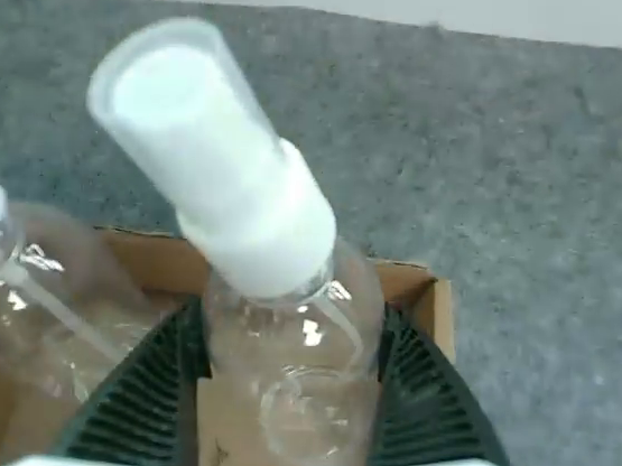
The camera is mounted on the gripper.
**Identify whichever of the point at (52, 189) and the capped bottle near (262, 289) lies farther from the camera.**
The point at (52, 189).

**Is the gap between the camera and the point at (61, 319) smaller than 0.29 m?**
Yes.

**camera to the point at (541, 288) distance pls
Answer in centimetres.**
20.2 cm.

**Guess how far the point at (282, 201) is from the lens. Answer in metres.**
0.072 m.

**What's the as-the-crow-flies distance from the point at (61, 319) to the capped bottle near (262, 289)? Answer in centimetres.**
6.3 cm.

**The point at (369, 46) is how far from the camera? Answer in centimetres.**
26.4 cm.

